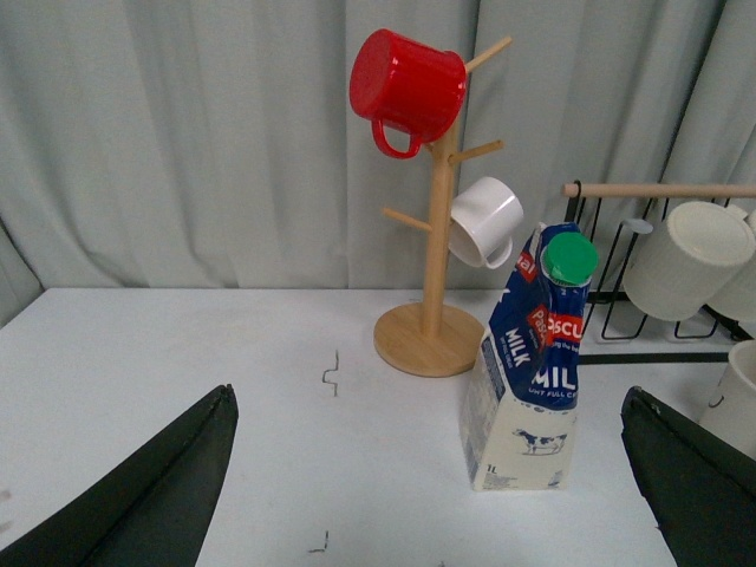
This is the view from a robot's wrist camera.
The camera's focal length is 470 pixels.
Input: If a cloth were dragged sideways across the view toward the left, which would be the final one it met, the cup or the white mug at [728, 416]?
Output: the cup
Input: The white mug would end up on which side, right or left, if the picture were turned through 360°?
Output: right
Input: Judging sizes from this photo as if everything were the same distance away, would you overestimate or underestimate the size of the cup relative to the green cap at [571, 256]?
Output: underestimate
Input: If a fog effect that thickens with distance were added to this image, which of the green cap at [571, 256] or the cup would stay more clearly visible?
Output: the green cap
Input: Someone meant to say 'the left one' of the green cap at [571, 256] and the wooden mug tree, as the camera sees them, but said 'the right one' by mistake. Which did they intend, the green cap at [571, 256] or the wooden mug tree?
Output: the wooden mug tree
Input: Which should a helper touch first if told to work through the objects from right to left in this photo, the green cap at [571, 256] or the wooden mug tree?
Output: the green cap
